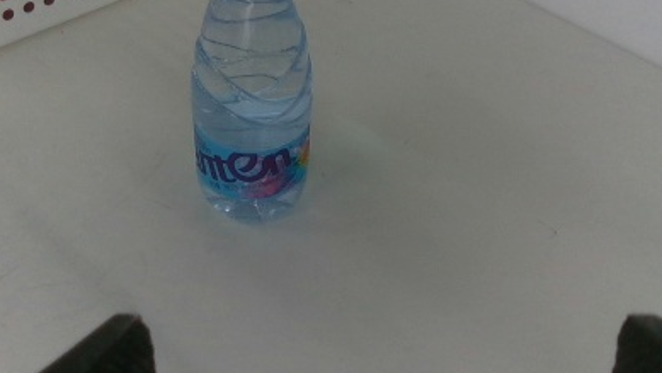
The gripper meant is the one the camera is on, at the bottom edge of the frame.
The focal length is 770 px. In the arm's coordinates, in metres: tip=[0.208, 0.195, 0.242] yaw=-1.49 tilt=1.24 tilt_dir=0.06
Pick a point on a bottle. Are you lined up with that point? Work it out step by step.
Bottle: pixel (251, 72)
Going straight down, the gripper lands: below the picture
Error right in the picture ≈ -0.047 m
Error up in the picture ≈ 0.244 m
Picture right, in the arm's axes = (cos(yaw), sin(yaw)) = (cos(-1.49), sin(-1.49)) = (0.081, -0.997)
Picture up, in the arm's axes = (-sin(yaw), cos(yaw)) = (0.997, 0.081)
Move = error right * picture right + error up * picture up = -0.047 * (0.081, -0.997) + 0.244 * (0.997, 0.081) = (0.239, 0.067) m
New position = tip + move = (0.208, 0.195) + (0.239, 0.067) = (0.447, 0.262) m
Length of the move = sqrt(0.239^2 + 0.067^2) = 0.248 m
Lined up (within 0.02 m)? 0.248 >= 0.02, so no
